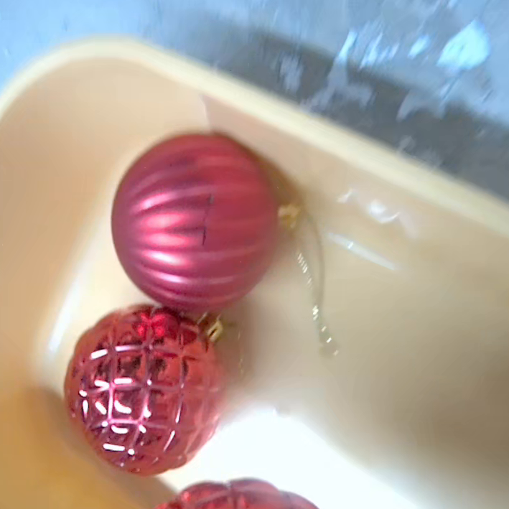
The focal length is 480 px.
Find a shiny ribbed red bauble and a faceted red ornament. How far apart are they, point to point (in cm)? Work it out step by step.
Shiny ribbed red bauble: at (197, 198), depth ≈ 14.8 cm
Faceted red ornament: at (143, 383), depth ≈ 15.0 cm
Offset across the image ≈ 5.6 cm
Depth offset = 15.0 - 14.8 = 0.2 cm
Straight-line distance = √(offset across the image² + depth offset²) = √(5.6² + 0.2²) = 5.6 cm
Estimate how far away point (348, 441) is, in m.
0.18
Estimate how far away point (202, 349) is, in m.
0.16
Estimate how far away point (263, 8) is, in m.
0.20
